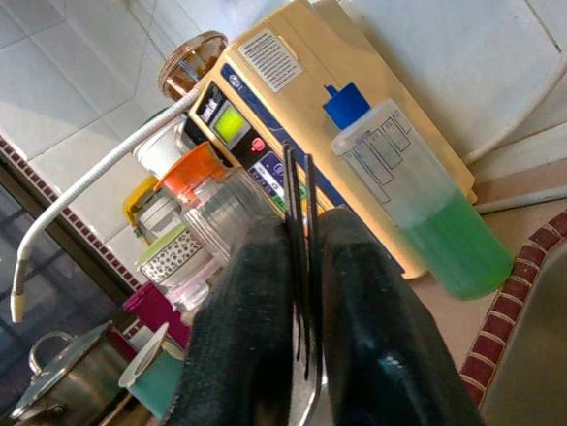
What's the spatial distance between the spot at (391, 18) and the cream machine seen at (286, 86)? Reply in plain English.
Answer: Just about 167 mm.
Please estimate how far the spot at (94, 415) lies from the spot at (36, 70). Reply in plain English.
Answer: It's about 715 mm.
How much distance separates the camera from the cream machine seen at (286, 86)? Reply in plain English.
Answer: Close to 334 mm.
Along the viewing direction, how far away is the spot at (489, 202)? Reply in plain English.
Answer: About 395 mm.
